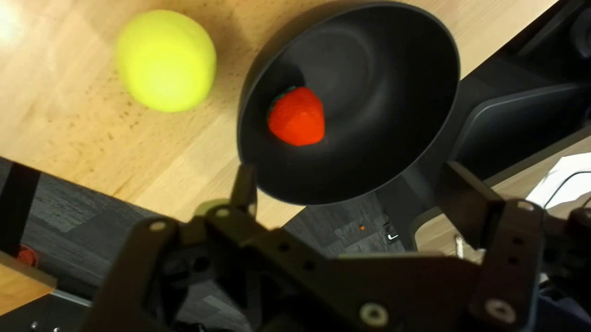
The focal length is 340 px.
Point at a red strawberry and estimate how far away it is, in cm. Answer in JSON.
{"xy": [299, 117], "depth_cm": 25.4}
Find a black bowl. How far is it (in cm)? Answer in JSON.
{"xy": [370, 128], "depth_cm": 32.2}
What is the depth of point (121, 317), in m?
0.07
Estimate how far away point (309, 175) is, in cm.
31.2
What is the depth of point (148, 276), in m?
0.08
